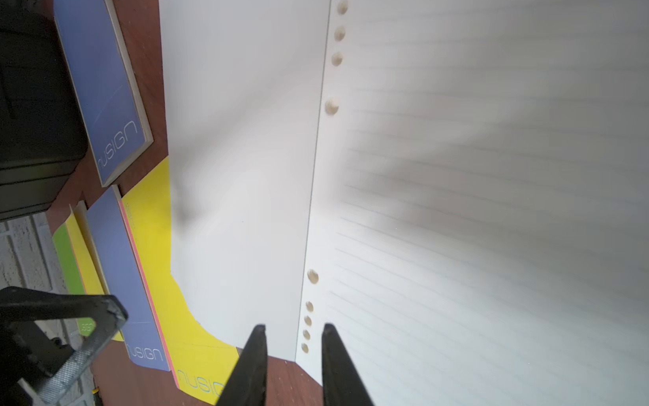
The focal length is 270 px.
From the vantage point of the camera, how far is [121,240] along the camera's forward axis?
0.302 m

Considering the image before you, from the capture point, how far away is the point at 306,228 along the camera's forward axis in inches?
5.81

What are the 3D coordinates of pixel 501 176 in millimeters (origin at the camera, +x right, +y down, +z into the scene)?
(60, -9, 98)

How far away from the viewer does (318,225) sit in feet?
0.469

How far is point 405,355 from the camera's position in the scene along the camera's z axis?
132 millimetres

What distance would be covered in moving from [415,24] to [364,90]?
2.8cm

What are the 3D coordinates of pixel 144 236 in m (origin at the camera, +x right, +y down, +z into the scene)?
(-0.192, 0.033, 0.265)

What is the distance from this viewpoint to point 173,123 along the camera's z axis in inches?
7.86

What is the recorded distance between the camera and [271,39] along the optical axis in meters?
0.134

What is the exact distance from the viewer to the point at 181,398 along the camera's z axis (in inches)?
11.88

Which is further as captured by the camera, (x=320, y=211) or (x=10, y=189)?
(x=10, y=189)

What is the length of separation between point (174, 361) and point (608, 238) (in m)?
0.356

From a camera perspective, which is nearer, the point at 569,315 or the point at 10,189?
the point at 569,315

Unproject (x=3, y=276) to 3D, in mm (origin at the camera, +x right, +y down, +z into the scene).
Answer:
(-753, 162, 556)

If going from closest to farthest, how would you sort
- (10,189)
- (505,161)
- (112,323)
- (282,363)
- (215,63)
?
(505,161) < (112,323) < (215,63) < (282,363) < (10,189)

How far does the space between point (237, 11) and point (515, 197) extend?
0.517ft

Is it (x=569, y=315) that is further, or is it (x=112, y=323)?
(x=112, y=323)

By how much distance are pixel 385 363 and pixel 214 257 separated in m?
0.137

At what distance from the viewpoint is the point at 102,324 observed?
13.2cm

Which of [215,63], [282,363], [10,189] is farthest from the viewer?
[10,189]

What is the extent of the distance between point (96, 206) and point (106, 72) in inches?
6.96

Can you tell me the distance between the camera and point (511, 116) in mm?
92

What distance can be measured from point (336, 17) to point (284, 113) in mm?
48
